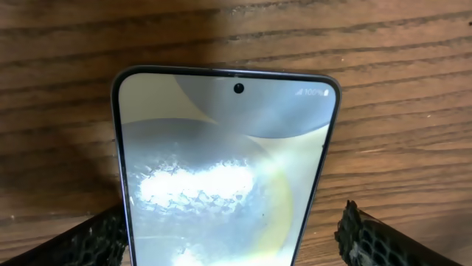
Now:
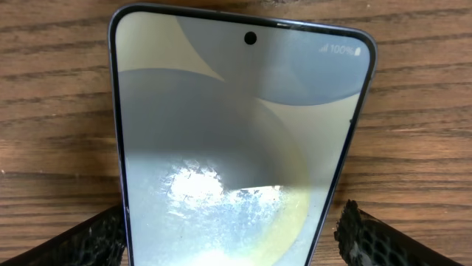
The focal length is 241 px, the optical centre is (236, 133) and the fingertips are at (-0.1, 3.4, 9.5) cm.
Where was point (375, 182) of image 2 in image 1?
[348, 193]
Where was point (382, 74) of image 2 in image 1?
[352, 110]
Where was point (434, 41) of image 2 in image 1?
[389, 84]
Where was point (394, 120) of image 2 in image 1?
[361, 144]
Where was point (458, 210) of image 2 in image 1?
[409, 207]
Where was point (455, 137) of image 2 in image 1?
[405, 153]
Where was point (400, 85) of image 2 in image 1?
[366, 117]
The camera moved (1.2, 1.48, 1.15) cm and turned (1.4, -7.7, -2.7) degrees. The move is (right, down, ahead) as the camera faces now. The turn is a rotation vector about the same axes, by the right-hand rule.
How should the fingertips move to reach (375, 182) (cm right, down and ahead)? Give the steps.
In image 1: (348, 193)
Lens distortion: small
Corrected for the turn = (348, 193) rotated by (-1.4, 7.7, 2.7) degrees = (388, 211)
Disparity in y = 211 − 182 = 29 px
Pixels from centre = 211 − 133 = 78 px
Depth = (focal length × move down − pixels from centre × move ahead) / disparity = (241 × 1.48 − 78 × 1.15) / 29 = (356.68 − 89.7) / 29 = 266.98 / 29 = 9.2 cm
Right of the camera = (x − centre x) × depth / focal length = (375 − 236) × 9.2 / 241 = 5.3 cm
Down from the camera = (y − centre y) × depth / focal length = (182 − 133) × 9.2 / 241 = 1.9 cm
Offset = (right, down, depth) − fingertips = (5.3, 1.9, 9.2) − (-0.1, 3.4, 9.5) = (5.4, -1.5, -0.3) cm
Between the fingers? no
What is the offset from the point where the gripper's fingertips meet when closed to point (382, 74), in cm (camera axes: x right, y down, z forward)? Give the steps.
In image 1: (352, 110)
Lens distortion: small
Corrected for the turn = (352, 110) rotated by (-1.4, 7.7, 2.7) degrees = (396, 121)
Disparity in y = 121 − 74 = 47 px
Pixels from centre = 121 − 133 = -12 px
Depth = (focal length × move down − pixels from centre × move ahead) / disparity = (241 × 1.48 − (-12) × 1.15) / 47 = (356.68 − (-13.8)) / 47 = 370.48 / 47 = 7.9 cm
Right of the camera = (x − centre x) × depth / focal length = (382 − 236) × 7.9 / 241 = 4.8 cm
Down from the camera = (y − centre y) × depth / focal length = (74 − 133) × 7.9 / 241 = -1.9 cm
Offset = (right, down, depth) − fingertips = (4.8, -1.9, 7.9) − (-0.1, 3.4, 9.5) = (4.9, -5.3, -1.6) cm
Between the fingers? no
